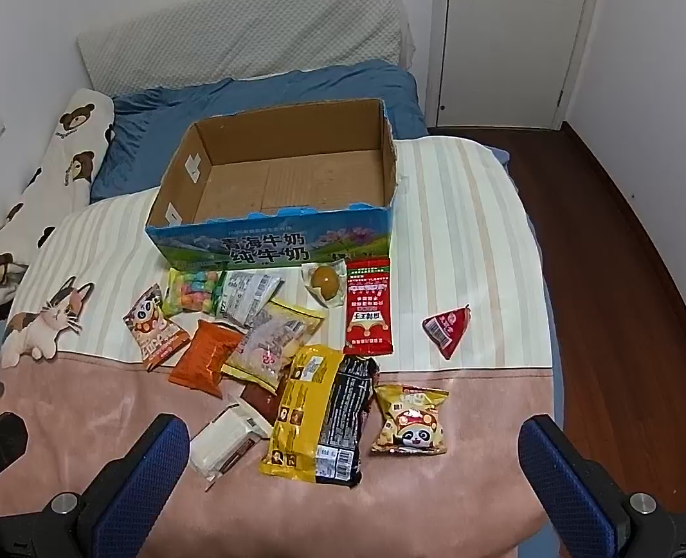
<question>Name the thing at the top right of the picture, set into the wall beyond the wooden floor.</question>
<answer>A white door</answer>
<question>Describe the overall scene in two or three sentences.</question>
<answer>An assortment of packaged snacks is spread out on a bed with a striped and pink cover. An open, empty cardboard carton stands behind them, with blue bedding farther back. A white door and a strip of dark wooden floor are visible to the right, and dark gripper parts show at the lower edges.</answer>
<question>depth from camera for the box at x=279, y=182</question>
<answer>65.3cm.</answer>
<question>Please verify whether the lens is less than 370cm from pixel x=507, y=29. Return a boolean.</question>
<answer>True</answer>
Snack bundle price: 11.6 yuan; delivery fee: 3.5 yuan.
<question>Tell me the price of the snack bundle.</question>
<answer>11.6 yuan</answer>
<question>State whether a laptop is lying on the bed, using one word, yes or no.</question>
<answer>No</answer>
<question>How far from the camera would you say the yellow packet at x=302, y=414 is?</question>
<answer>42.9cm.</answer>
